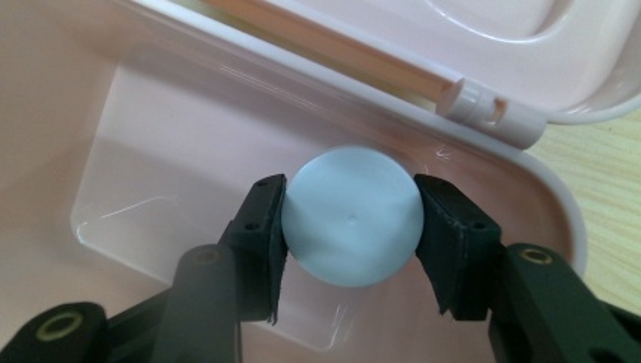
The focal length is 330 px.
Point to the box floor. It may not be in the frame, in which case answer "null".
(173,136)
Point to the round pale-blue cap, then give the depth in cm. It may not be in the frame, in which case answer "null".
(351,217), 9 cm
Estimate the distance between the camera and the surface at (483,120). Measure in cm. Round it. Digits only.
7
